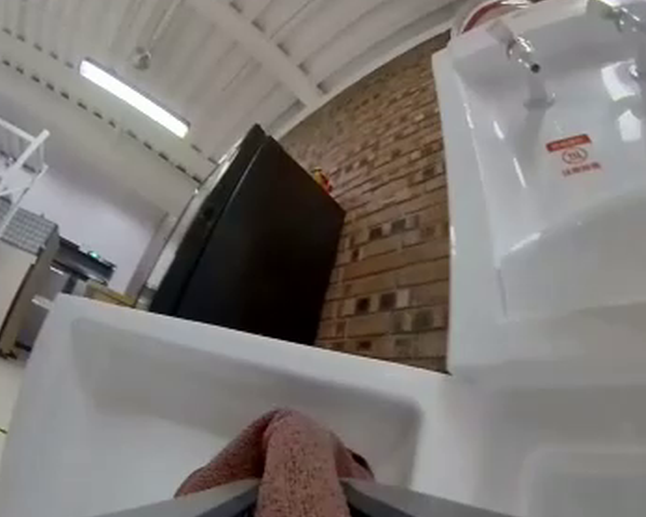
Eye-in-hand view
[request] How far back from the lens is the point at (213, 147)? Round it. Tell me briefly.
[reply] That's 319 centimetres.
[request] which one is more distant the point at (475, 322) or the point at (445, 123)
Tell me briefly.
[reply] It would be the point at (445, 123).
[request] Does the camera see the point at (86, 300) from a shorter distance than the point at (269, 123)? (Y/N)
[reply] Y.
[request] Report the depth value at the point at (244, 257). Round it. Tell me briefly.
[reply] 62 centimetres, roughly.
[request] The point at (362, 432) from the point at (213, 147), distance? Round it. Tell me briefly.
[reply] Estimated: 361 centimetres.
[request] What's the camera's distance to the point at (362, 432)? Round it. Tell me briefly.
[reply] That's 14 centimetres.
